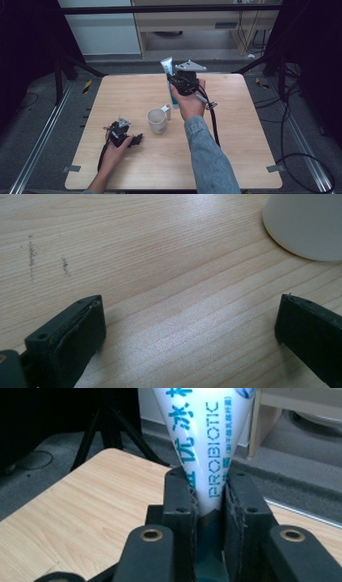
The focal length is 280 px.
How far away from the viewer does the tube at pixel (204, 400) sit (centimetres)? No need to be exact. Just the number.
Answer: 8
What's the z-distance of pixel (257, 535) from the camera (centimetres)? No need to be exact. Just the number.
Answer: 8
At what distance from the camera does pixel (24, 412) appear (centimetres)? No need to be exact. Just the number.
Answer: 146
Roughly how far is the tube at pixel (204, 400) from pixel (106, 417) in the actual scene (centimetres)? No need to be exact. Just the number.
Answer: 156
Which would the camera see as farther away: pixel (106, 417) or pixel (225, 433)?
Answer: pixel (106, 417)
